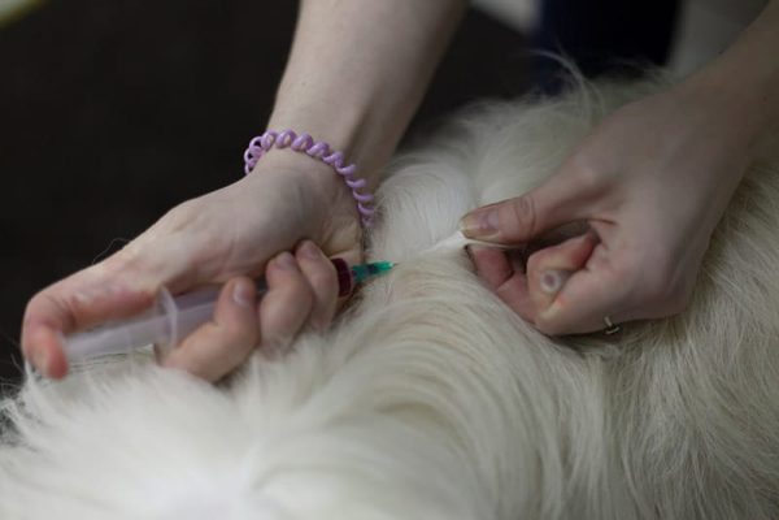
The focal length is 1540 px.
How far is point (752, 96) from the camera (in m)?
0.707
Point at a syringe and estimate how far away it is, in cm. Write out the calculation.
Position in the image: (186, 316)
Opposite edges: (64, 347), (394, 264)
Size in pixels = √((394 − 64)² + (347 − 264)²) = 340 px
Actual size ≈ 14.2 cm
Distance from the camera = focal length × actual size / size in pixels = 1540 × 14.2 / 340 = 64.3 cm
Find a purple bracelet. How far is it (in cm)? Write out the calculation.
Position in the image: (316, 154)
Opposite edges: (259, 135), (373, 196)
Size in pixels = √((373 − 259)² + (196 − 135)²) = 129 px
Actual size ≈ 6.3 cm
Distance from the camera = focal length × actual size / size in pixels = 1540 × 6.3 / 129 = 75.2 cm
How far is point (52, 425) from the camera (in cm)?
63.4
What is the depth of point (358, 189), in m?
0.769
